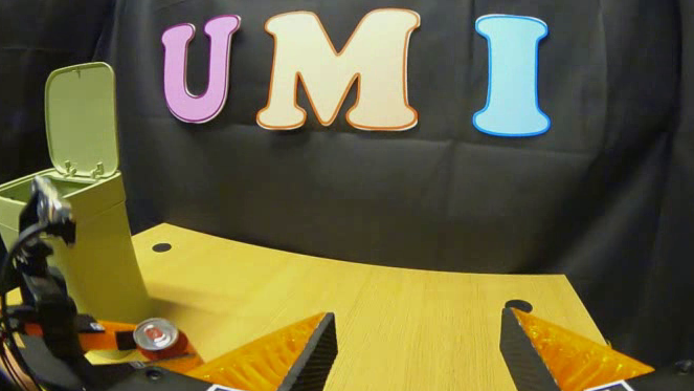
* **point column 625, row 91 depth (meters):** 0.523
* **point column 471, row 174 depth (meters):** 0.677
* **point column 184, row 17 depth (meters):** 0.766
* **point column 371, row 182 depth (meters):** 0.741
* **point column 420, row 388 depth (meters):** 0.407
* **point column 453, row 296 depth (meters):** 0.648
